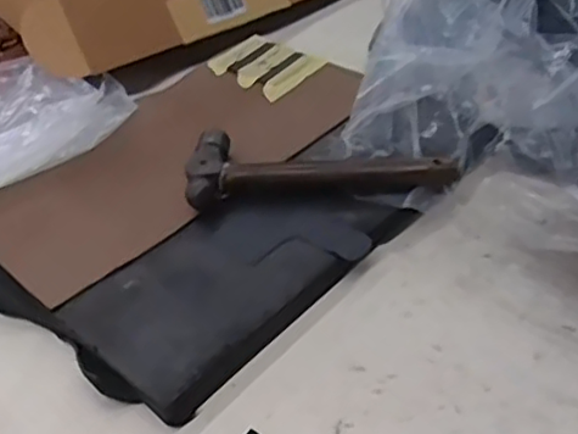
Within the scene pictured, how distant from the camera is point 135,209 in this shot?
57.8 cm

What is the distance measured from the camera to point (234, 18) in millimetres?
768

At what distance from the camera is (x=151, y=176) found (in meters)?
0.61

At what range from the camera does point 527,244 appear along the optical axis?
0.51m

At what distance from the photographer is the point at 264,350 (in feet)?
1.50

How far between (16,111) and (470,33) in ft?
1.34

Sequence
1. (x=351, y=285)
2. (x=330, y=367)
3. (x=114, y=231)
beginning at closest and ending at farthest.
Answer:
(x=330, y=367)
(x=351, y=285)
(x=114, y=231)

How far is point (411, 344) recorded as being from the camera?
1.456ft

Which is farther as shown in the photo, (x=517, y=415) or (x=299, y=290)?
(x=299, y=290)

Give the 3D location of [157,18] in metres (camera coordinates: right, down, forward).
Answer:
(-0.130, -0.195, 0.726)

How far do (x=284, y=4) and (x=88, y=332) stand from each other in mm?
499

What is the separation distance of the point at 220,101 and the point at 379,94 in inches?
6.05

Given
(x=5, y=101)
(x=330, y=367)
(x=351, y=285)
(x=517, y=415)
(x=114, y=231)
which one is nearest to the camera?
(x=517, y=415)

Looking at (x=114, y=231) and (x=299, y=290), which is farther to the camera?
(x=114, y=231)

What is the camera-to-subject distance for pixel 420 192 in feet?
1.74

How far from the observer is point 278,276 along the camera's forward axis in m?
0.49

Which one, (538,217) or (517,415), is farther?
(538,217)

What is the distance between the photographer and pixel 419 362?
43.7 centimetres

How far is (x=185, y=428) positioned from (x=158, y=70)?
40.7cm

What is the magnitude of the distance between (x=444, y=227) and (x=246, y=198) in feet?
0.48

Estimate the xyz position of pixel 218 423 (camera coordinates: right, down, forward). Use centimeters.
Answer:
(-4.1, 11.9, 41.8)

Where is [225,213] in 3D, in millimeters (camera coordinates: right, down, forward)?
(-47, -2, 540)

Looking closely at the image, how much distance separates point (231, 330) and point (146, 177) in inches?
7.98
